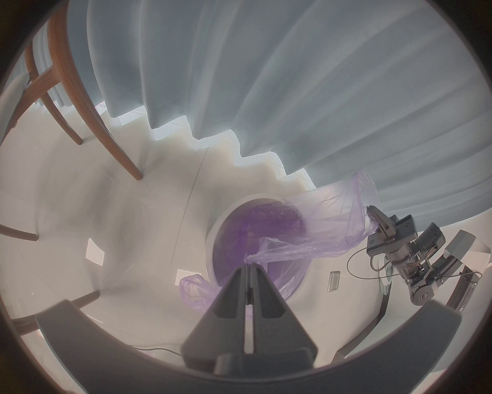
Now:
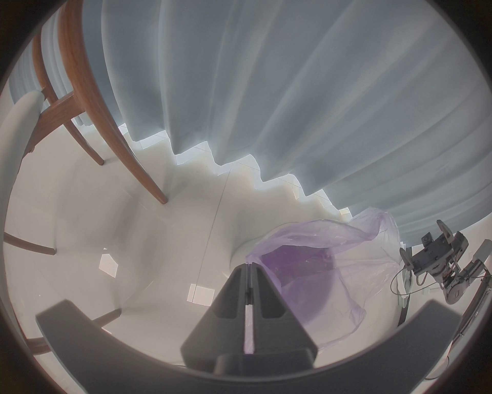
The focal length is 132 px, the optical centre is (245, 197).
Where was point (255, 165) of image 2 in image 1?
[235, 141]
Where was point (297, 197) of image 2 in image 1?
[278, 176]
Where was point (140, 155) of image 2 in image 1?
[116, 131]
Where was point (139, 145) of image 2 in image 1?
[117, 121]
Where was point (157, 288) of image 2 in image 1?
[133, 267]
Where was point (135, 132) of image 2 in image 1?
[113, 108]
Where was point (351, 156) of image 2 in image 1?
[334, 133]
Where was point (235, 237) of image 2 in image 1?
[211, 214]
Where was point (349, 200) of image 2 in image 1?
[332, 181]
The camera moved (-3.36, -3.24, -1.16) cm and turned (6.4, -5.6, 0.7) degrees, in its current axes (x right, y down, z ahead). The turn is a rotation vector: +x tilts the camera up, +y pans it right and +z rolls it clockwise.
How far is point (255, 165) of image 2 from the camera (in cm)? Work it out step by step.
Same point in image 1: (235, 141)
Lens distortion: small
Corrected for the turn = (235, 141) rotated by (-6.4, 5.6, -0.7) degrees = (248, 158)
Shift in x = 248 - 255 = -7 px, too small to triangulate
Estimated depth: about 57.7 cm
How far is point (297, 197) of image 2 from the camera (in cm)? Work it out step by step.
Same point in image 1: (278, 176)
Lens distortion: small
Corrected for the turn = (278, 176) rotated by (-6.4, 5.6, -0.7) degrees = (291, 190)
Shift in y = 190 - 197 = -7 px, too small to triangulate
Estimated depth: about 58.6 cm
